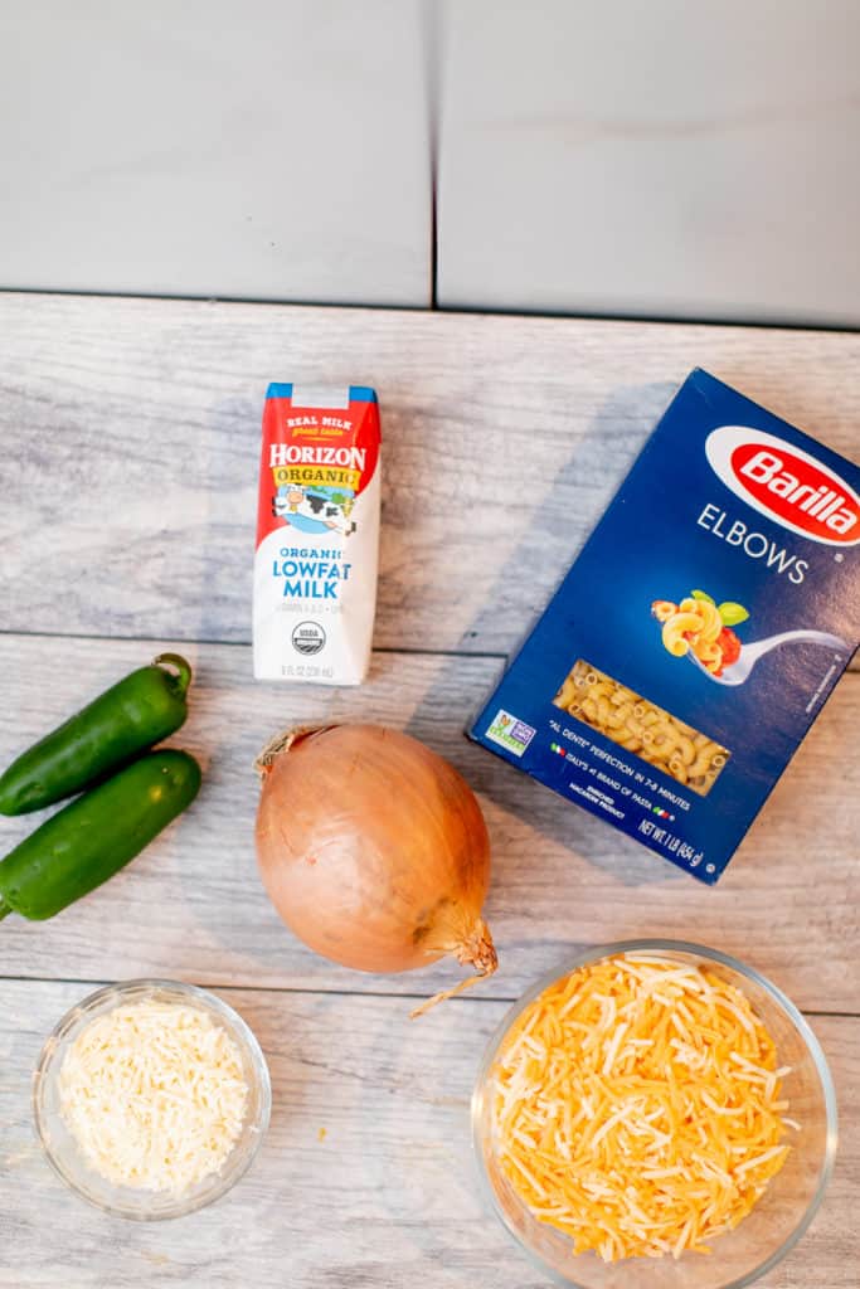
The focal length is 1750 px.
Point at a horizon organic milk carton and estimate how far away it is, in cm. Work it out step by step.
Pixel: (316, 535)
Opposite edges: (311, 680), (324, 388)
Apparent size = sqrt((324 - 311)**2 + (680 - 388)**2) = 292 px
Actual size ~ 11.8 cm
Depth = focal length * actual size / apparent size = 1750 * 11.8 / 292 = 70.7 cm
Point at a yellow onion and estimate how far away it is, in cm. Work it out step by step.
Pixel: (373, 849)
Opposite edges: (282, 735), (479, 977)
Apparent size = sqrt((479 - 282)**2 + (977 - 735)**2) = 312 px
Actual size ~ 12.3 cm
Depth = focal length * actual size / apparent size = 1750 * 12.3 / 312 = 69.0 cm
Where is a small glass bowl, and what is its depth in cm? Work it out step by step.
Pixel: (66, 1142)
Opposite edges: (84, 1196), (218, 998)
Apparent size = sqrt((218 - 84)**2 + (1196 - 998)**2) = 239 px
Actual size ~ 10.0 cm
Depth = focal length * actual size / apparent size = 1750 * 10.0 / 239 = 73.2 cm
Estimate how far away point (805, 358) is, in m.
0.746
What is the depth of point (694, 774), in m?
0.683
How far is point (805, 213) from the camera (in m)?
0.640
